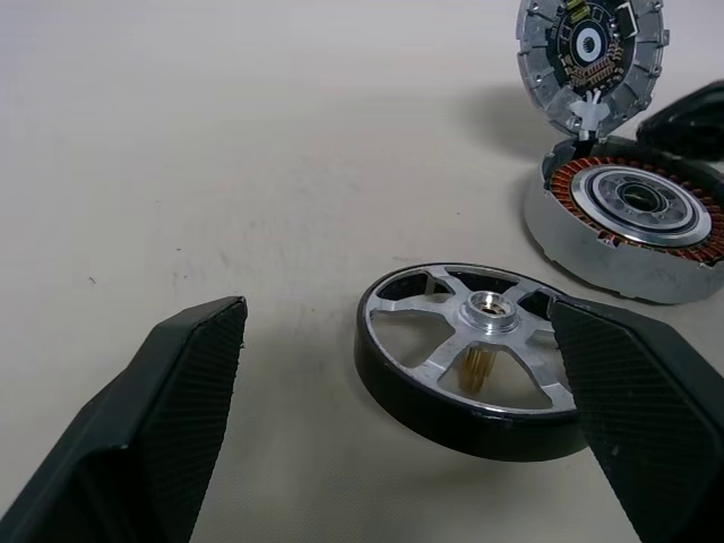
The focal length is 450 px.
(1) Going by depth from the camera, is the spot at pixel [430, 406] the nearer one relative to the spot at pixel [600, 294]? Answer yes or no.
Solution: Yes
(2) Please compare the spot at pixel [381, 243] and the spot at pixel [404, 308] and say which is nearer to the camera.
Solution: The spot at pixel [404, 308]
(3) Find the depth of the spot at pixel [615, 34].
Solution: 22.2 cm
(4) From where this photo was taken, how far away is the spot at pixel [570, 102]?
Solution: 21.6 cm
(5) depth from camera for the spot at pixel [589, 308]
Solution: 8.8 cm
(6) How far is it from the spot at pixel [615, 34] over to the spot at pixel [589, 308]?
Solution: 20.4 cm
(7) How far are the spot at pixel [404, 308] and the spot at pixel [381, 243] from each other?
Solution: 5.7 cm
